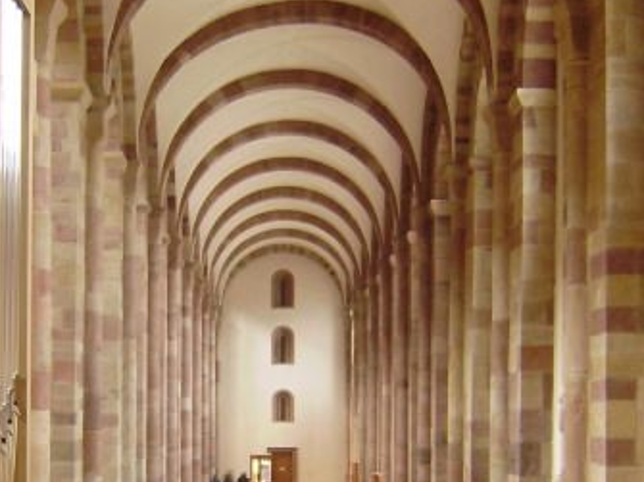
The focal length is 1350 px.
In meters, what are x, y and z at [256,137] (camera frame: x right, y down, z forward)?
(-1.62, -2.52, 33.44)

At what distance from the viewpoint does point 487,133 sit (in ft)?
63.2

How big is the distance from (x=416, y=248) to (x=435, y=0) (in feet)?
23.5

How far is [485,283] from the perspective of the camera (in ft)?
63.2

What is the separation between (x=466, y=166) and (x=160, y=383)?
9.69 m

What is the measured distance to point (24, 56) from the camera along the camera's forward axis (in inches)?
259

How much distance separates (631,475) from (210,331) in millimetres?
37058

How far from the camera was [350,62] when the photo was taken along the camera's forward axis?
88.0ft

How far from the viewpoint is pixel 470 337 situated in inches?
778

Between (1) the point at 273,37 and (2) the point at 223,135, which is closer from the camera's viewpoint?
(1) the point at 273,37

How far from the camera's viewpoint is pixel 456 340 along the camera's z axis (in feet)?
73.2

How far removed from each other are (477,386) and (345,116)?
13.5 metres

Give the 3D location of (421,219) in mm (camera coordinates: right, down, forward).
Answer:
(1952, -397, 26807)

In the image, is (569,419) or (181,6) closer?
(569,419)

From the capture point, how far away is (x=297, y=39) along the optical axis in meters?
26.4

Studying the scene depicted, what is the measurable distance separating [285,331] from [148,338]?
28.4 metres

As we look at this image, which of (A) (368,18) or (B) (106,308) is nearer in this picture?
(B) (106,308)

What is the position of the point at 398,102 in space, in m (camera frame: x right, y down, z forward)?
(1.47, -2.65, 26.56)

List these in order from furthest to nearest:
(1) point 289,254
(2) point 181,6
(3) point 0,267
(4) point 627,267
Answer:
(1) point 289,254, (2) point 181,6, (4) point 627,267, (3) point 0,267

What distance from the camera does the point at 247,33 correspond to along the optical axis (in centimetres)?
2476

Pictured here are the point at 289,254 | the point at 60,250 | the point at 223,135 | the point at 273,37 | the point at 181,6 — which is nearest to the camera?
the point at 60,250

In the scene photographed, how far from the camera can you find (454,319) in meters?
22.5

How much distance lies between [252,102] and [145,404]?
8.58 m
